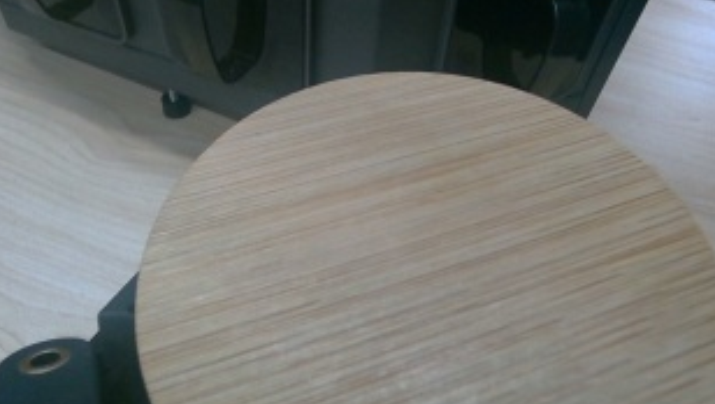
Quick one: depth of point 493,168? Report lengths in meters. 0.08 meters
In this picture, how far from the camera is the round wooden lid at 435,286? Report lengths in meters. 0.06 meters
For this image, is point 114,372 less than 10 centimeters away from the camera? yes
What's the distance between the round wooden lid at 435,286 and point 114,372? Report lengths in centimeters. 5 centimeters
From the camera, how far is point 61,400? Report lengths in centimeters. 6 centimeters
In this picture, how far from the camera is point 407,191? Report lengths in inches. 3 inches
